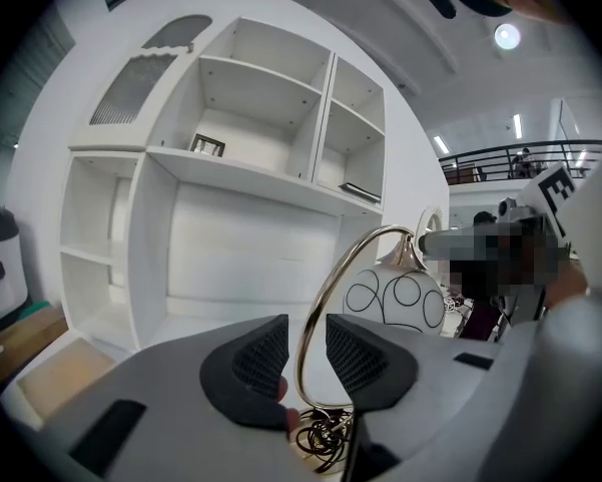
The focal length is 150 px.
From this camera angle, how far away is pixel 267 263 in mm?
594

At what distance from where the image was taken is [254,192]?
51.7cm

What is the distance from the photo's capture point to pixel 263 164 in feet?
1.80

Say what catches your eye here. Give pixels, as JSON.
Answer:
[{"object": "brass stem", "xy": [327, 295]}]

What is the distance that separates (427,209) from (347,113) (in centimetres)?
113.8

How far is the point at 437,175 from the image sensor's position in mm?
1199

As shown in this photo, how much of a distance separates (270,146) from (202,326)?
73.8 cm

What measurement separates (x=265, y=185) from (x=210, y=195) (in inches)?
9.41

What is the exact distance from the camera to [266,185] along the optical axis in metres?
0.42

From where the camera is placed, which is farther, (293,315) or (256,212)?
(293,315)

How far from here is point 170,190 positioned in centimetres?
39.1

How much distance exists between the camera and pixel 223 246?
526 mm

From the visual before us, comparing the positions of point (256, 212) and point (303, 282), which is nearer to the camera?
point (256, 212)

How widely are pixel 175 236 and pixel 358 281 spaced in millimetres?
593

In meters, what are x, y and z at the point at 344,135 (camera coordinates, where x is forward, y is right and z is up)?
(0.534, 0.175, 0.434)

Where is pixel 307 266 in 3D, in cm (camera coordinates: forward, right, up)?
(66.1, 2.6, -11.1)

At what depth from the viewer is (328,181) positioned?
2.171ft

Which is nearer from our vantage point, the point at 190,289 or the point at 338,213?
the point at 190,289
